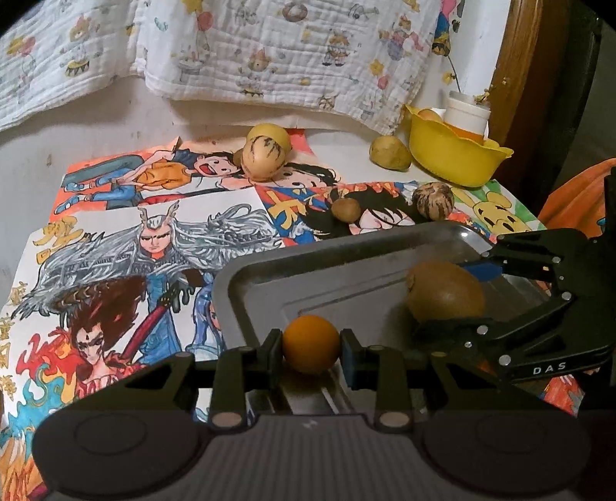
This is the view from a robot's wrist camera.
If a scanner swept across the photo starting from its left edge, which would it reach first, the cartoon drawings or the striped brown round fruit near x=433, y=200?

the cartoon drawings

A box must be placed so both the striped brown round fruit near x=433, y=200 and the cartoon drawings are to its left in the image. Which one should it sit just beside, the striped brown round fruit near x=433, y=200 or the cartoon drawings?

the striped brown round fruit

